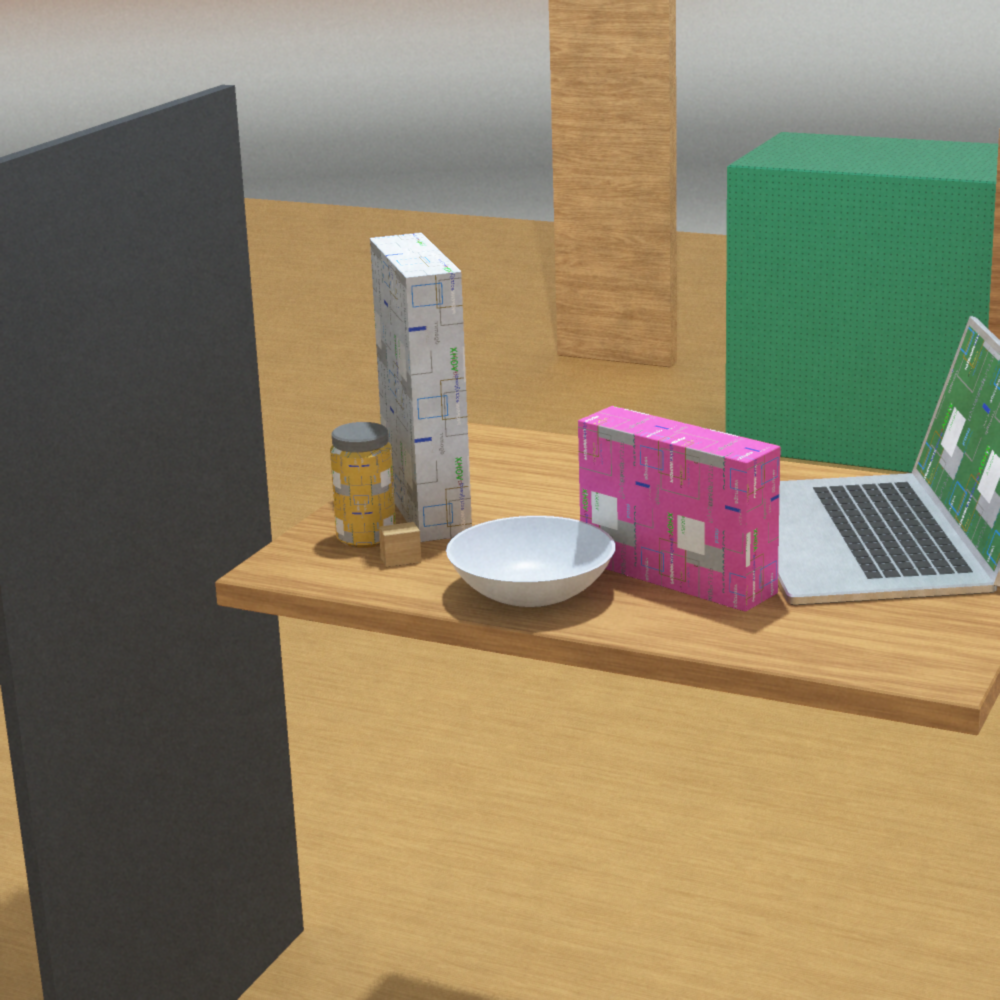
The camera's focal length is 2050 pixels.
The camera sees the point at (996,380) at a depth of 221 cm.
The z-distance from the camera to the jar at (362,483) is 224 cm.
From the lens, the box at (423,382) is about 222 cm away.
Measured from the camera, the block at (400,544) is 222 cm away.
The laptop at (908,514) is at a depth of 228 cm.
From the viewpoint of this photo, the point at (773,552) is 210 cm away.
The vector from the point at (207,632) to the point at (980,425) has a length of 108 cm.
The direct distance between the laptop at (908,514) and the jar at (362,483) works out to 61 cm.
